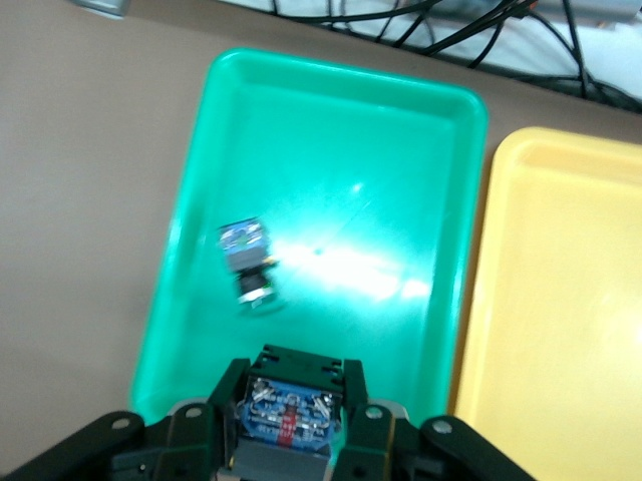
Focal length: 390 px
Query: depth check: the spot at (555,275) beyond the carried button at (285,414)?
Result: Yes.
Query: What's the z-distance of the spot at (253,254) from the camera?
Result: 32.0 cm or so.
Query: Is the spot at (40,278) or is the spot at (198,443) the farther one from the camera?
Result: The spot at (40,278) is further.
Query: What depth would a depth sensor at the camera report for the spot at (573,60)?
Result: About 37.2 cm from the camera.
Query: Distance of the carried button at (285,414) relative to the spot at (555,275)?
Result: Somewhere around 31.3 cm.
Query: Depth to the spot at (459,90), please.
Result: 34.2 cm from the camera.
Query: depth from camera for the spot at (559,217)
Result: Looks like 35.4 cm.
